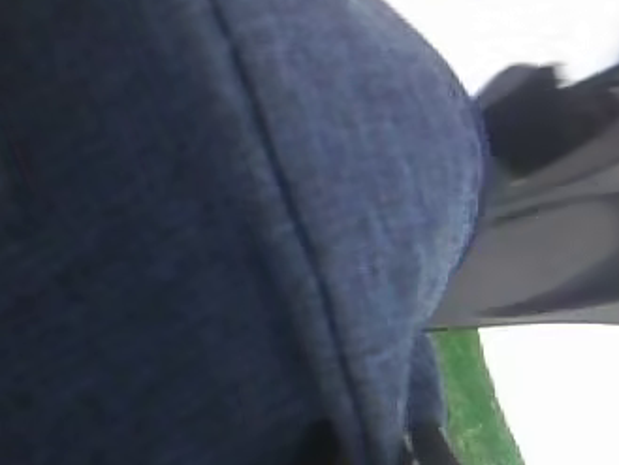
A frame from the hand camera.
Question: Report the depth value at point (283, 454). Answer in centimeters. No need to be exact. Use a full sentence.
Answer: Seen from the camera, point (283, 454) lies at a depth of 11 centimeters.

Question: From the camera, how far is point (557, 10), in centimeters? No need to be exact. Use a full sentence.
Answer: The z-distance from the camera to point (557, 10) is 42 centimeters.

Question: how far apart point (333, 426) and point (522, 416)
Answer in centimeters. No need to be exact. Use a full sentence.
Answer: The real-world distance between point (333, 426) and point (522, 416) is approximately 30 centimeters.

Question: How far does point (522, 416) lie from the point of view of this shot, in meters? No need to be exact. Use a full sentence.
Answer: Relative to the camera, point (522, 416) sits at a depth of 0.38 meters.

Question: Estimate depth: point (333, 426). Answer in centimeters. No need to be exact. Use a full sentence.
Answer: The depth of point (333, 426) is 10 centimeters.

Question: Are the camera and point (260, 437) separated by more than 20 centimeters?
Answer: nope

